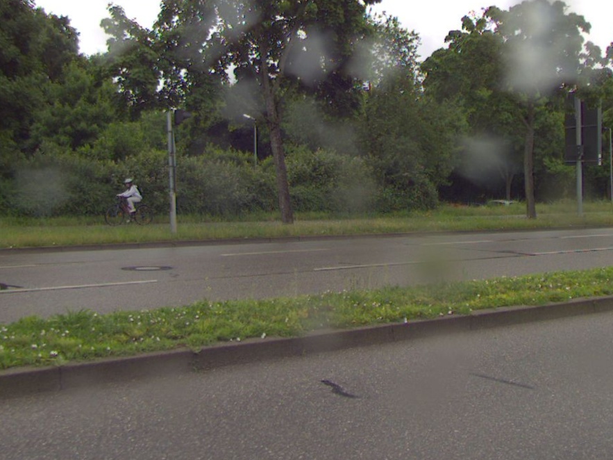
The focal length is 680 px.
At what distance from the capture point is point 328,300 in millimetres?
6699

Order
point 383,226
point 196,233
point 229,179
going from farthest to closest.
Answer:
point 229,179 > point 383,226 > point 196,233

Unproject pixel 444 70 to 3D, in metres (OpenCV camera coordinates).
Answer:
(5.41, -6.09, 27.18)

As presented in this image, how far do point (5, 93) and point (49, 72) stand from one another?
2219 centimetres

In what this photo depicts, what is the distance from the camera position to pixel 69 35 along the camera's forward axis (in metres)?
42.9

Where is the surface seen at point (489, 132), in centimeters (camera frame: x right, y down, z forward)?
(1752, -917, 6726)

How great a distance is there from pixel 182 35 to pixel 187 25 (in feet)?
2.39

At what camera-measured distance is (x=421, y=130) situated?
119 ft

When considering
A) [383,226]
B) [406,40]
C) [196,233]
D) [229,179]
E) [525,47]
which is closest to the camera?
[196,233]

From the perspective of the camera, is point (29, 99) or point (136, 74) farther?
point (29, 99)

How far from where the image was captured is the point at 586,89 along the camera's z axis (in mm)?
26058

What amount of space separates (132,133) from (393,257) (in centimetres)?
1877

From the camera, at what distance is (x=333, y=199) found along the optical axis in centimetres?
3004

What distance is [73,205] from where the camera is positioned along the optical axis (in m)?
23.7

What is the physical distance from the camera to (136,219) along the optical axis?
20290 millimetres

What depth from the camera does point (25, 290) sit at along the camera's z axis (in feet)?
28.8

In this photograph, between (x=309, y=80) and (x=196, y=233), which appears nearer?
(x=196, y=233)

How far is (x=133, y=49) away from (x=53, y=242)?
21.5 feet

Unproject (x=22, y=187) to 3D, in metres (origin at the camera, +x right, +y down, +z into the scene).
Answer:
(-9.86, -1.39, 22.95)

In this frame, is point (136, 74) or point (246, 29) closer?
point (136, 74)

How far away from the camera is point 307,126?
35626 mm

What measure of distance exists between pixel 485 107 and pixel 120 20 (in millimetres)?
14697

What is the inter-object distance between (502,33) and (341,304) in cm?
2648
